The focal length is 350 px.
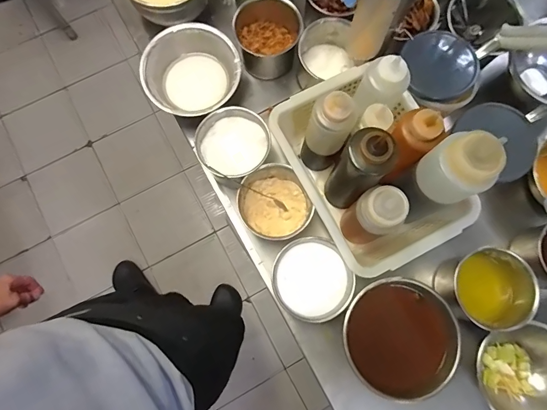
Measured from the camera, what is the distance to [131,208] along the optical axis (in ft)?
5.014

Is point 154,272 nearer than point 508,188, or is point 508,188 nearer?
point 508,188

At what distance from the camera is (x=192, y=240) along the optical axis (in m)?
1.528

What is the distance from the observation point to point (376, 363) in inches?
22.11

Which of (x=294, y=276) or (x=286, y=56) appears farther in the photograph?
(x=286, y=56)

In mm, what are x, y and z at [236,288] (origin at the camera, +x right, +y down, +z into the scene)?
(-150, 343, 1439)

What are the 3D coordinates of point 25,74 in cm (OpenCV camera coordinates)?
(-117.2, -61.5, 166.5)

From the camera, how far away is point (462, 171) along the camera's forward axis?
1.334 ft

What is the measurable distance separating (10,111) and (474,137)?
6.271 feet

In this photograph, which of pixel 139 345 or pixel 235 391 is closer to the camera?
pixel 139 345

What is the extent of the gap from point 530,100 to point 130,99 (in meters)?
1.486

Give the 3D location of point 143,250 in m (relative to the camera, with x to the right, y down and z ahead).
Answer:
(-0.565, 0.198, 1.531)

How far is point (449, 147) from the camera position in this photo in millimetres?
417

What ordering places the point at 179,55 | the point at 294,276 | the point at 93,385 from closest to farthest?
1. the point at 93,385
2. the point at 294,276
3. the point at 179,55

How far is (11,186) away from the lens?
154.5 cm

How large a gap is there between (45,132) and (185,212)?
2.436 feet

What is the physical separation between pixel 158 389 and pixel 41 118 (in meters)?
1.632

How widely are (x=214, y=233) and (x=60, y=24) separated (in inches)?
47.70

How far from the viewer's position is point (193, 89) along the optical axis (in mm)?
728

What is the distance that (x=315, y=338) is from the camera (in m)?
0.597

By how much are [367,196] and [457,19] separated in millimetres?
457

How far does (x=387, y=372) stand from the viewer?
548mm

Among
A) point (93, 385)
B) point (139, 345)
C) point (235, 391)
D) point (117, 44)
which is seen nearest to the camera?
point (93, 385)
